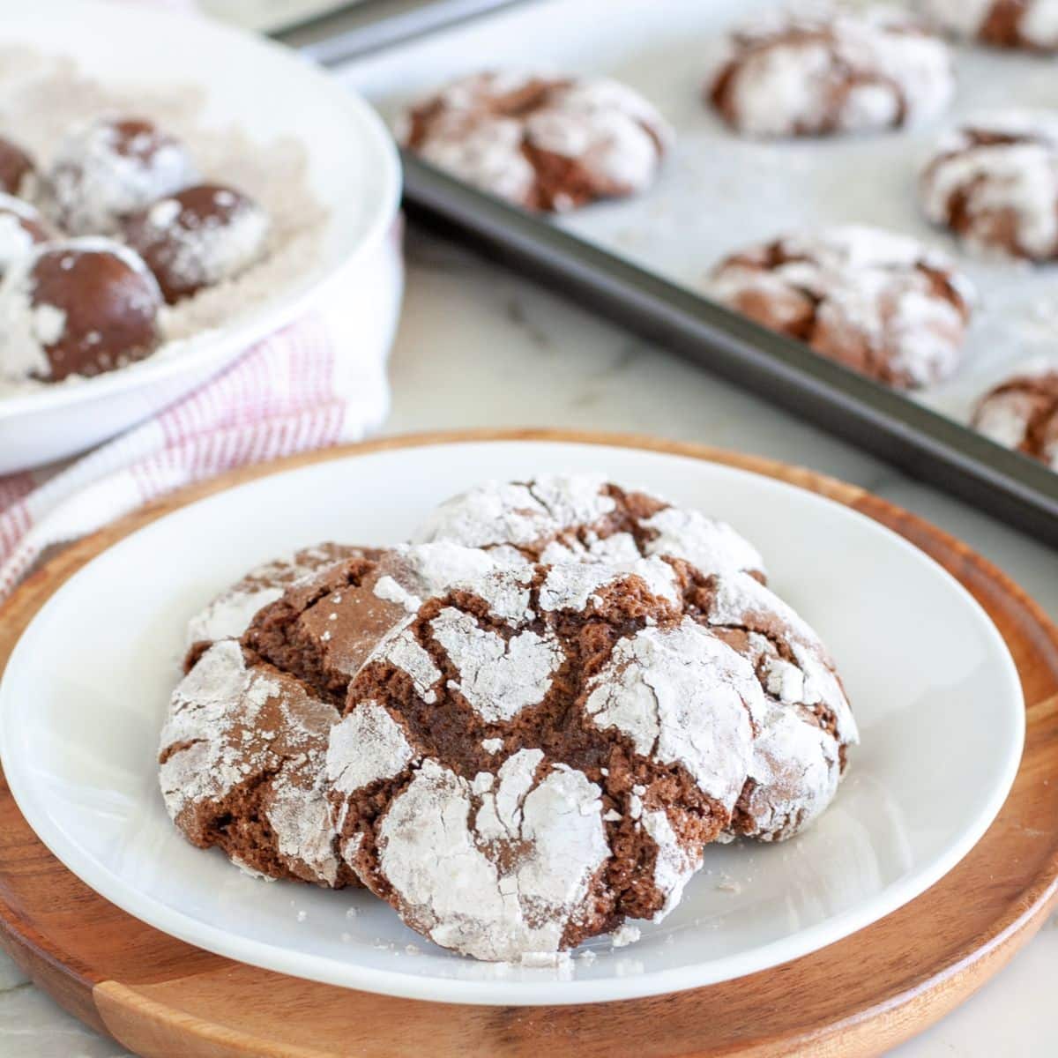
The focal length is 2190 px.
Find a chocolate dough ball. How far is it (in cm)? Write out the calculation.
Location: (113, 173)
Edges: (48, 201), (182, 144)
Size in the image = √((182 − 48)² + (201 − 144)²) = 146 px
Actual size ≈ 3.5 cm
Depth = focal length × actual size ÷ size in the image = 2190 × 3.5 ÷ 146 = 52.5 cm
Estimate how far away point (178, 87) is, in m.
0.590
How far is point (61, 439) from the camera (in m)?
0.453
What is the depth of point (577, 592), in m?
0.343
